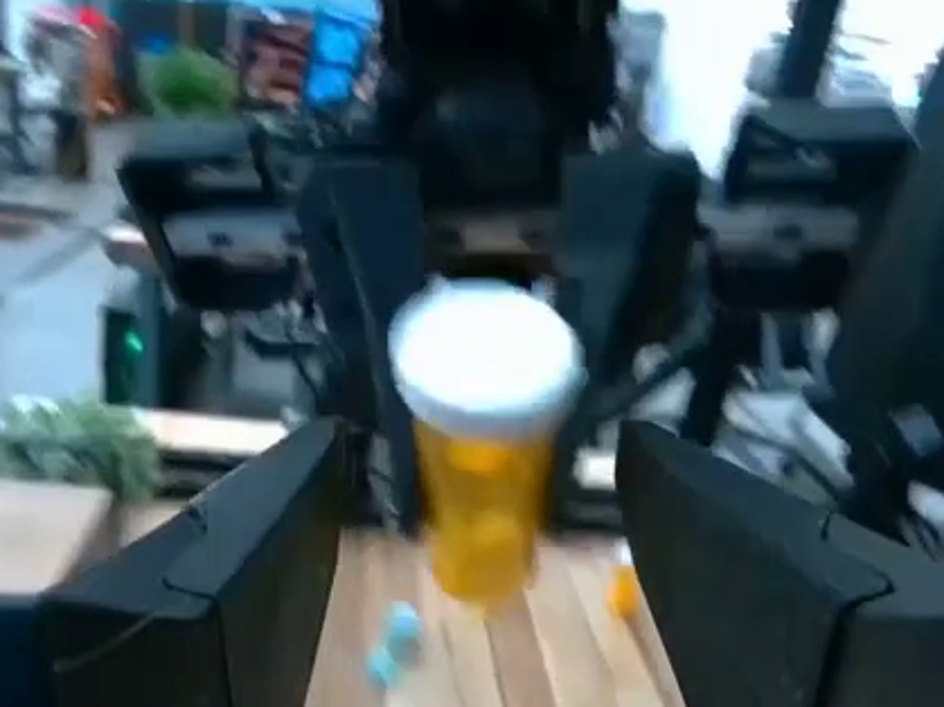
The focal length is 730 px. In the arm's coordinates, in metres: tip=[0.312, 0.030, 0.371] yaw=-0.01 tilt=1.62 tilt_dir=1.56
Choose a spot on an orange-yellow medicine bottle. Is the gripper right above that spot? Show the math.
Orange-yellow medicine bottle: at (485, 356)
Going straight down, the gripper lands at: (495, 454)
Gap right in the picture: about -0.003 m
Gap up in the picture: about 0.005 m
Picture right, in the arm's axes = (cos(yaw), sin(yaw)) = (cos(-0.01), sin(-0.01)) = (1.000, -0.010)
Picture up, in the arm's axes = (-sin(yaw), cos(yaw)) = (0.010, 1.000)
Move = gap right * picture right + gap up * picture up = -0.003 * (1.000, -0.010) + 0.005 * (0.010, 1.000) = (-0.003, 0.005) m
New position = tip + move = (0.312, 0.030) + (-0.003, 0.005) = (0.309, 0.035) m
Distance to move = sqrt((-0.003)^2 + 0.005^2) = 0.006 m
Lined up (within 0.02 m)? 0.006 < 0.02, so yes
